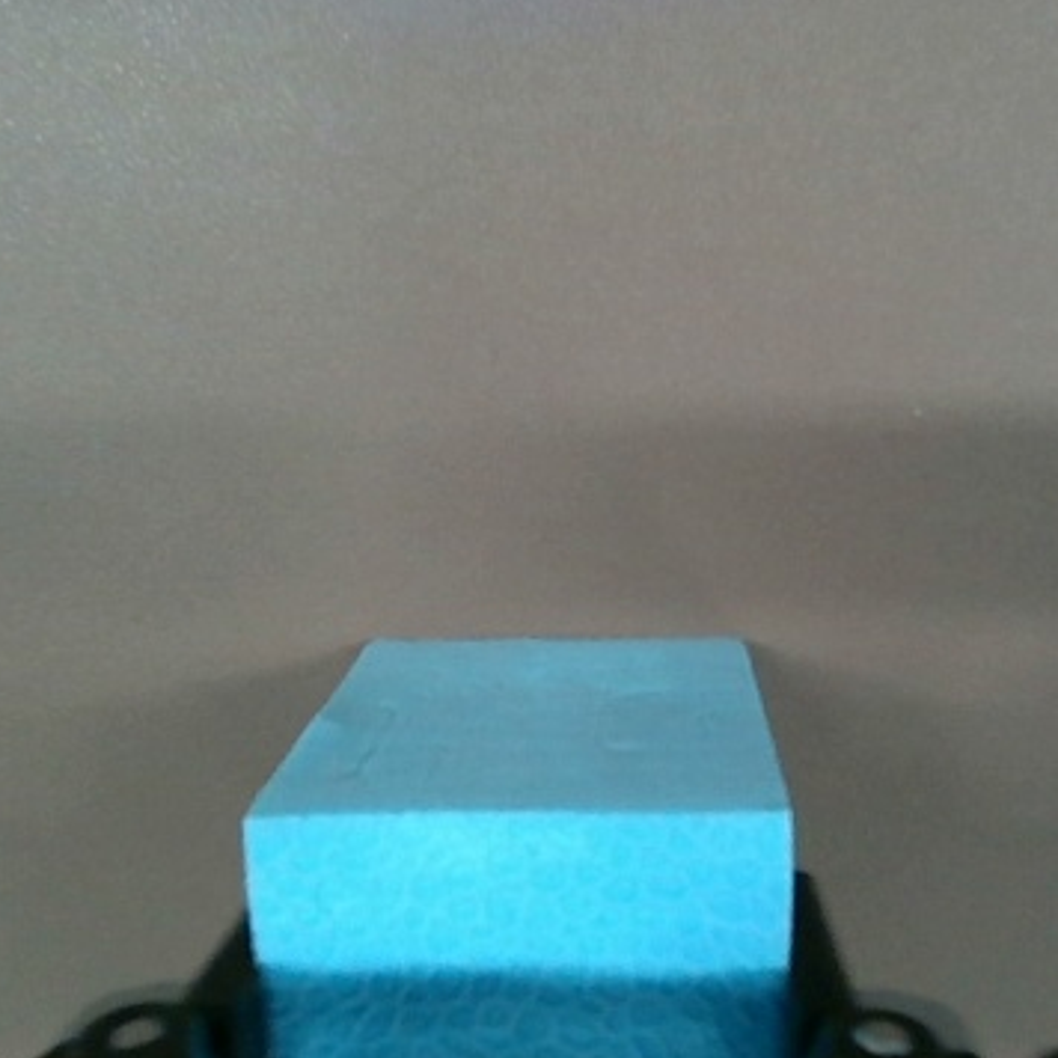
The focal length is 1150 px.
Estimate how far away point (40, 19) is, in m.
0.162
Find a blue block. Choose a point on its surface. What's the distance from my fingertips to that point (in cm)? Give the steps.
Where the fingertips would meet: pixel (549, 925), depth ≈ 16.4 cm
Blue block: pixel (521, 857), depth ≈ 12.5 cm
Ahead = object depth - fingertip depth = 12.5 - 16.4 = -3.9 cm
Right of the fingertips ≈ -0.1 cm
Down from the fingertips ≈ -2.2 cm
Total distance = √(ahead² + right² + down²) = √((-3.9)² + (-0.1)² + (-2.2)²) = 4.5 cm
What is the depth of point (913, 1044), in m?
0.111
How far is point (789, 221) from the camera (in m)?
0.167
